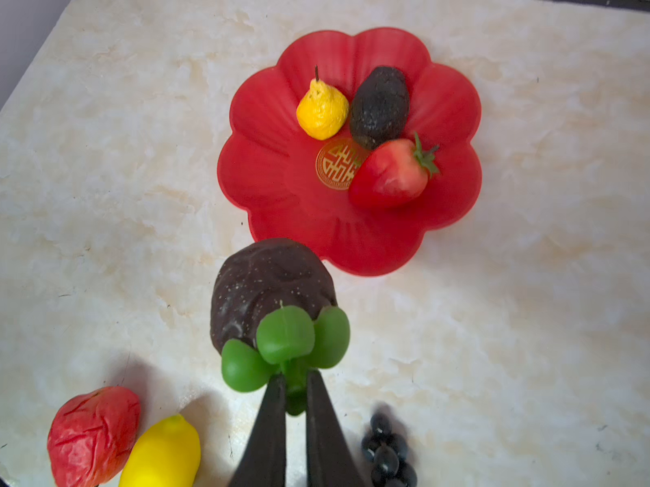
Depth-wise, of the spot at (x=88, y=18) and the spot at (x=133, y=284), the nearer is the spot at (x=133, y=284).
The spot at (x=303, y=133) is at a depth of 323mm.
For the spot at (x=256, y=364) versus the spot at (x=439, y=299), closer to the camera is the spot at (x=256, y=364).
